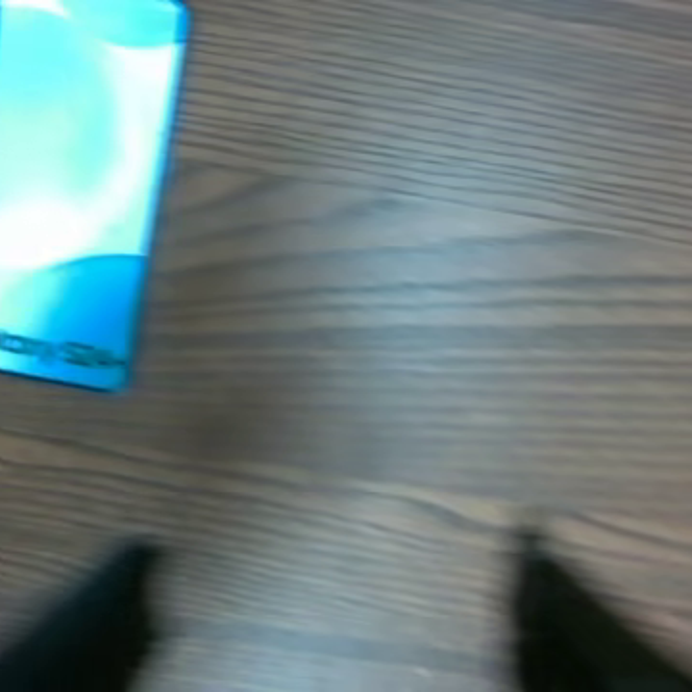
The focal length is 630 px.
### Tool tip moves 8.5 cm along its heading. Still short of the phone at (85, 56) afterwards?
Yes

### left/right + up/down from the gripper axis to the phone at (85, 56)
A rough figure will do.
You'd move 0.09 m to the left and 0.07 m up.

